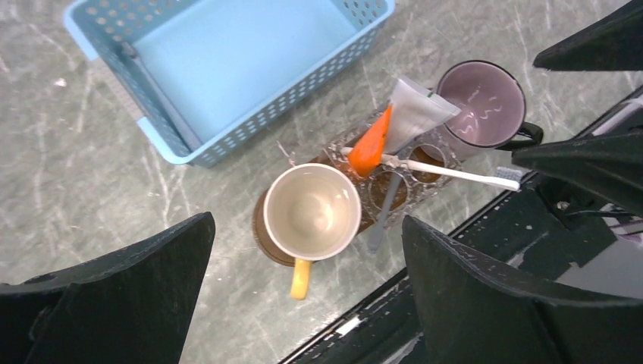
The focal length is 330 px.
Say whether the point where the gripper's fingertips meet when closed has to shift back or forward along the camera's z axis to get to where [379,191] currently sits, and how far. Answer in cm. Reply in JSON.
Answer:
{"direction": "forward", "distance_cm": 15.3}

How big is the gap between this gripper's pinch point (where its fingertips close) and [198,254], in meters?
0.05

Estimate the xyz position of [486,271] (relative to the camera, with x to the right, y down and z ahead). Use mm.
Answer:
(43, 23, 84)

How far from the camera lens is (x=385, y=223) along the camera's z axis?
0.30m

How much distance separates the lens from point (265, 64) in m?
0.42

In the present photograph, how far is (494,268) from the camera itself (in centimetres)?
8.7

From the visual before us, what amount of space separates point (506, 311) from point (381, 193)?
238 mm

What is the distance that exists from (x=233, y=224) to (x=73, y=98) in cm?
25.7

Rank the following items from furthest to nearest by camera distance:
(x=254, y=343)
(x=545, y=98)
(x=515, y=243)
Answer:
(x=545, y=98), (x=515, y=243), (x=254, y=343)

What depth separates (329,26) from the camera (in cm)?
43.4

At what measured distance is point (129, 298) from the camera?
0.08 meters

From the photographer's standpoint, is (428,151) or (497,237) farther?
(497,237)

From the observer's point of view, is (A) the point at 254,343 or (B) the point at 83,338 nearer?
(B) the point at 83,338

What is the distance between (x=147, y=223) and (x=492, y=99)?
414 millimetres

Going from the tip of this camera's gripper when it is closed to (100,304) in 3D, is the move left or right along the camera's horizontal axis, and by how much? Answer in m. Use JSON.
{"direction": "left", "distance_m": 0.044}

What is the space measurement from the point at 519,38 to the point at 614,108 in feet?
0.53

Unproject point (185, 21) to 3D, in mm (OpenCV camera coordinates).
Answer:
(-177, -212, 424)

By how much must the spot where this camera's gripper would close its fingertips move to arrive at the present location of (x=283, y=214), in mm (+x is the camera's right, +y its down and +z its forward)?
(-32, 14, 183)

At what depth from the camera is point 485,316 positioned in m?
0.07

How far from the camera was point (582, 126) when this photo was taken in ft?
1.44

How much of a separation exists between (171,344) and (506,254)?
411 millimetres

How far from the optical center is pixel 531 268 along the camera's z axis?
0.40 metres

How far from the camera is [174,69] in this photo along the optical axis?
1.360 feet

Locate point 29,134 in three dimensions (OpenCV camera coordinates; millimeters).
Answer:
(-355, -60, 394)

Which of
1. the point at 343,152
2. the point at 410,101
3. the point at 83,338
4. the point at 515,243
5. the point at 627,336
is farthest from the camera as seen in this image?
the point at 515,243
